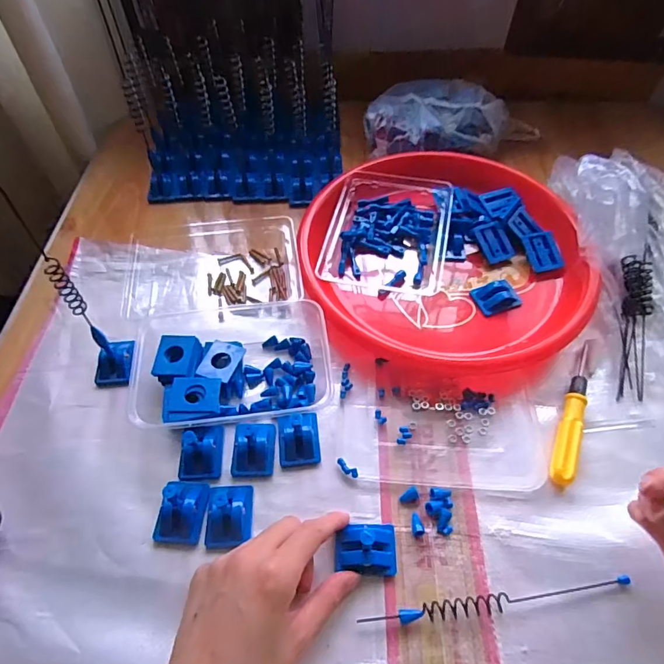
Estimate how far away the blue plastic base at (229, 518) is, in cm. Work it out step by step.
Edge pixels: (229, 486), (229, 550)
Real size: about 4.8 cm
Size in the image = 550 - 486 = 64 px
Focal length: about 460 px
Depth = focal length * real size / size in the image = 460 * 4.8 / 64 = 34.5 cm
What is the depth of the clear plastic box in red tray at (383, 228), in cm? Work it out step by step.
Edge pixels: (323, 239), (448, 239)
Real size: about 13.5 cm
Size in the image = 448 - 323 = 125 px
Depth = focal length * real size / size in the image = 460 * 13.5 / 125 = 49.7 cm
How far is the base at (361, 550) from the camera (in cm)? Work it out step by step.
Edge pixels: (334, 550), (396, 550)
Real size: about 4.5 cm
Size in the image = 396 - 334 = 62 px
Depth = focal length * real size / size in the image = 460 * 4.5 / 62 = 33.4 cm
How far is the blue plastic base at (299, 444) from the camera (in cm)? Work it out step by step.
Edge pixels: (299, 413), (299, 467)
Real size: about 4.5 cm
Size in the image = 467 - 413 = 54 px
Depth = focal length * real size / size in the image = 460 * 4.5 / 54 = 38.3 cm
